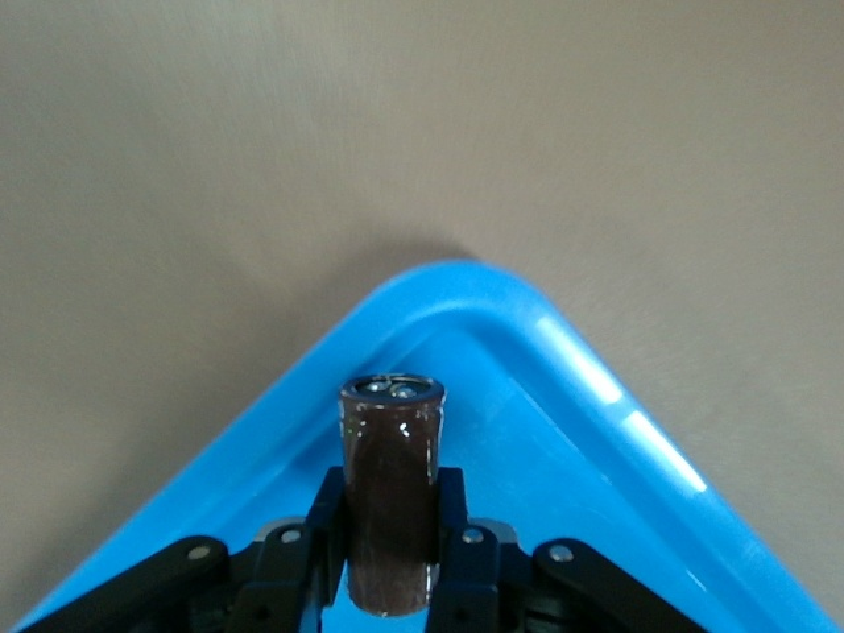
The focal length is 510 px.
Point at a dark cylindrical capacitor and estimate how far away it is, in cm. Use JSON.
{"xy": [392, 507], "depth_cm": 13.2}
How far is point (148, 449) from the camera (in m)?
0.18
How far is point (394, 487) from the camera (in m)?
0.13
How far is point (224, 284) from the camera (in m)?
0.17
